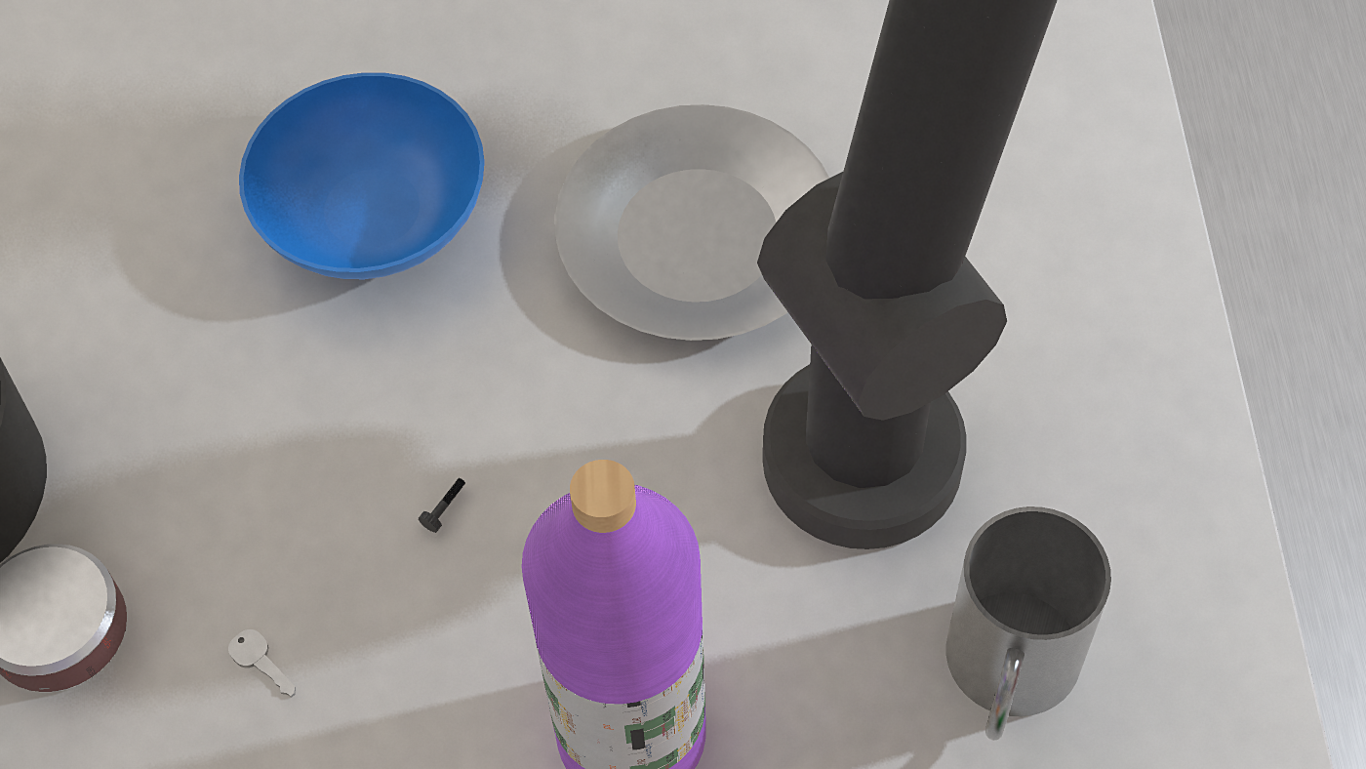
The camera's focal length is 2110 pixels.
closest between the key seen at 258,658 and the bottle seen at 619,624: The bottle.
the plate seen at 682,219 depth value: 1.41 m.
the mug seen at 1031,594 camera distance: 1.27 m.
